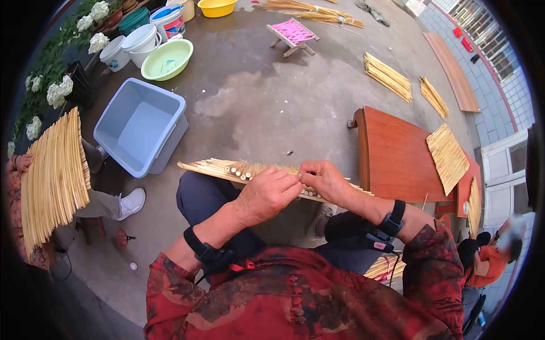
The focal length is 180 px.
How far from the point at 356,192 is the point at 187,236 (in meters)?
0.30

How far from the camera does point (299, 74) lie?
935 mm

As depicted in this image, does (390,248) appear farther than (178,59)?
No

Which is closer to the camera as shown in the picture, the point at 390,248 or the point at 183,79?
the point at 390,248

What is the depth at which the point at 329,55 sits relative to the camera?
3.282ft

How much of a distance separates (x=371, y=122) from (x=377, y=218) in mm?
637

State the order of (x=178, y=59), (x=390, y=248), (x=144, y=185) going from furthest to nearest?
(x=178, y=59) → (x=144, y=185) → (x=390, y=248)

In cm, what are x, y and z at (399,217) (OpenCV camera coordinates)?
(20.5, 7.9, 22.0)

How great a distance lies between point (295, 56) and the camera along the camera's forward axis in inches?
37.96

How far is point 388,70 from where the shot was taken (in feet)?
3.35

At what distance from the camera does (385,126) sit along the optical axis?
733mm

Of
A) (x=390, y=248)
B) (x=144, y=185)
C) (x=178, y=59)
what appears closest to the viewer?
(x=390, y=248)

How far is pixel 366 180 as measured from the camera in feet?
2.20

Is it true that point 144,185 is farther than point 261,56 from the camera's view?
No

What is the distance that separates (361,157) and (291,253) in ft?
1.91

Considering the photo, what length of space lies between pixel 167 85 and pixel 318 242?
1.21 meters

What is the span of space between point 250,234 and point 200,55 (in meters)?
1.10

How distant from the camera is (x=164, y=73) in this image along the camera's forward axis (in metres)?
0.81

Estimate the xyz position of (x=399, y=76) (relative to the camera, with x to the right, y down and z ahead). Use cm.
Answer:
(106.1, -77.2, 102.2)

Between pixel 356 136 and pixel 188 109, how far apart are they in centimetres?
93.6

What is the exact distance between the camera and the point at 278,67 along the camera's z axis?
3.041 ft

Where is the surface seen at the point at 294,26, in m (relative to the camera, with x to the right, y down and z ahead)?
(0.136, -0.914, 0.840)

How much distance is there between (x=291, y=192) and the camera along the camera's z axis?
0.29 meters
